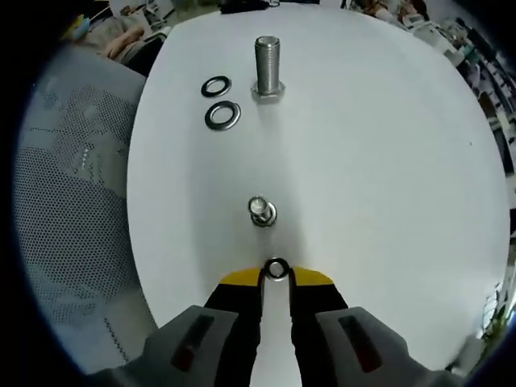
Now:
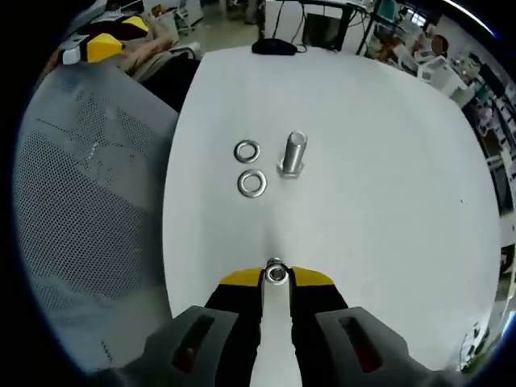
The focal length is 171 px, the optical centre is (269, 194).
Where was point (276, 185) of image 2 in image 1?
[253, 112]
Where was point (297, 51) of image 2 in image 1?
[269, 5]
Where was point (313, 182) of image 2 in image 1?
[298, 105]
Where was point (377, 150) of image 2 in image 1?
[370, 78]
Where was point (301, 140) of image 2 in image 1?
[271, 40]
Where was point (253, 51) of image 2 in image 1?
[222, 12]
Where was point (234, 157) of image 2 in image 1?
[202, 94]
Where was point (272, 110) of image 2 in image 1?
[244, 49]
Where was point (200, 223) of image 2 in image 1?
[164, 173]
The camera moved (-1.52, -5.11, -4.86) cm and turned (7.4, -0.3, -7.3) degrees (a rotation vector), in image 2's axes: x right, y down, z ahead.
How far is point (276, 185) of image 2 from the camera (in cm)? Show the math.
Match in image 1: (253, 112)
Lens distortion: too large to triangulate
Estimated depth ≈ 21.4 cm
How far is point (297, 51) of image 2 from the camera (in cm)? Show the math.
Match in image 1: (269, 5)
Lens distortion: too large to triangulate
Estimated depth ≈ 31.8 cm
